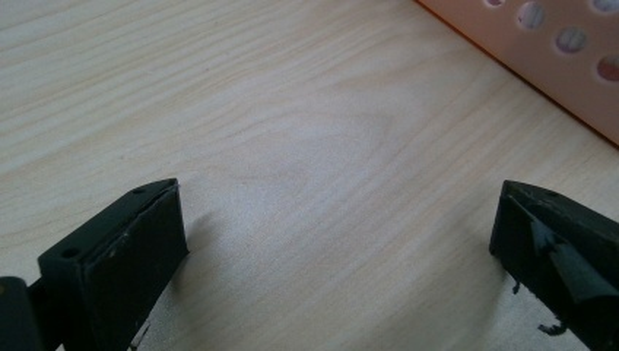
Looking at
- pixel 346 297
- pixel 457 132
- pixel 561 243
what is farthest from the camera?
pixel 457 132

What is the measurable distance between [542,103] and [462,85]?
0.040m

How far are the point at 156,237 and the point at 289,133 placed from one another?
79 mm

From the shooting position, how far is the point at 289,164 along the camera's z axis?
13.7cm

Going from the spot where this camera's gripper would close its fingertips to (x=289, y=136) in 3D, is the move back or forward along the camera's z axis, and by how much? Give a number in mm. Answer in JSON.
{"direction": "forward", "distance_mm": 31}

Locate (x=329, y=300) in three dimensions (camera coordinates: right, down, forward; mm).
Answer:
(8, 46, 116)

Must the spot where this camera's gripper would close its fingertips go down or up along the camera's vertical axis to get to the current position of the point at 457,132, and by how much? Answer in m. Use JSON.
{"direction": "up", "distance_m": 0.027}

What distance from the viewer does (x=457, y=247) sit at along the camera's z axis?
125 millimetres

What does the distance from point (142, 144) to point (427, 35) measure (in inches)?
6.12

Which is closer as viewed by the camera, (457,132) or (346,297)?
(346,297)

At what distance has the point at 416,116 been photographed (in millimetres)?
150

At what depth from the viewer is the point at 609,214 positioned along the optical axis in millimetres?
133

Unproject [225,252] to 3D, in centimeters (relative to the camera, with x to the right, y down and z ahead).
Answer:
(-3.2, 3.0, 12.2)

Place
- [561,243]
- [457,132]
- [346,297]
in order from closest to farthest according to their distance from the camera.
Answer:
[561,243] → [346,297] → [457,132]

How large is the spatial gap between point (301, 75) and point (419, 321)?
0.120m

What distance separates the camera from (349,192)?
133mm

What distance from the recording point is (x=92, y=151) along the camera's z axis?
0.137m

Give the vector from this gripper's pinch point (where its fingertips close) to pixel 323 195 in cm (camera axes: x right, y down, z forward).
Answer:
(-0.4, 0.2, 2.0)

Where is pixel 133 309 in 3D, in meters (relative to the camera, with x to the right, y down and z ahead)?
(-0.040, 0.031, 0.072)

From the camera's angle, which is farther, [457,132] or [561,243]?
[457,132]

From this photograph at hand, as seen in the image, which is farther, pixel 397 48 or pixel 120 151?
pixel 397 48

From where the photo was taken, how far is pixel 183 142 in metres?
0.140

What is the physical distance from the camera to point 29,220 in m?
0.124

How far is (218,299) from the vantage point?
11.5cm

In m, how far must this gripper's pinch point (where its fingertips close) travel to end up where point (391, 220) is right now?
0.031

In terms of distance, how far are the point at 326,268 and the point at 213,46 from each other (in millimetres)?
124

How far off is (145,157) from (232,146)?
0.038 metres
